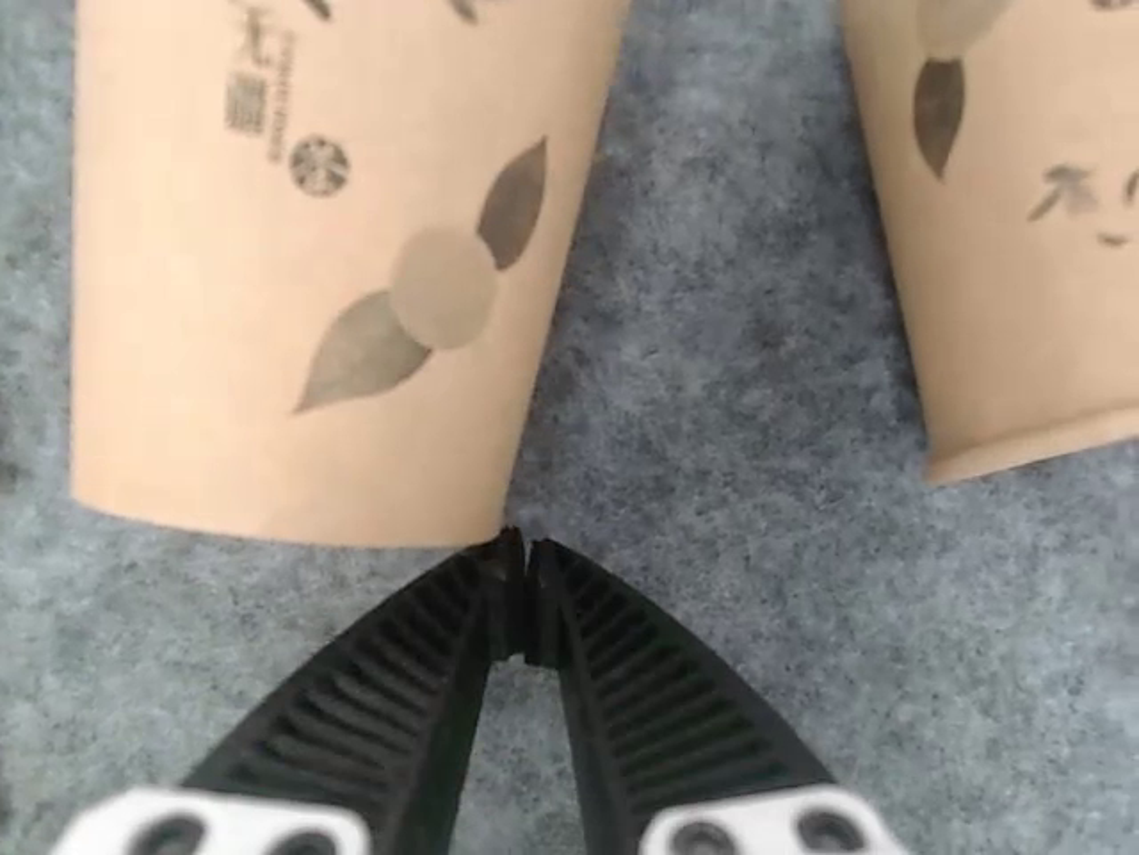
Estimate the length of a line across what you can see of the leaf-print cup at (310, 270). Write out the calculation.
Real size: about 5.7 cm
Edge pixels: (76, 268), (562, 274)
Apparent size = sqrt((562 - 76)^2 + (274 - 268)^2) = 486 px
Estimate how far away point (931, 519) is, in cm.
14.2
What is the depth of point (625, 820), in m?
0.075
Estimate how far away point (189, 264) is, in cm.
8.4
